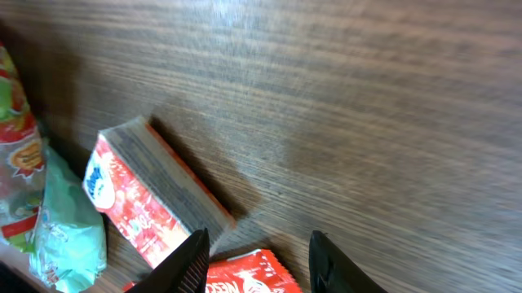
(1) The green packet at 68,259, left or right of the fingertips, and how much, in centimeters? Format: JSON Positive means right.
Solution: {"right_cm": -13.0}
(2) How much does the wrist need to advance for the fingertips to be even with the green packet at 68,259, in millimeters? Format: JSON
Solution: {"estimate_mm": 58}
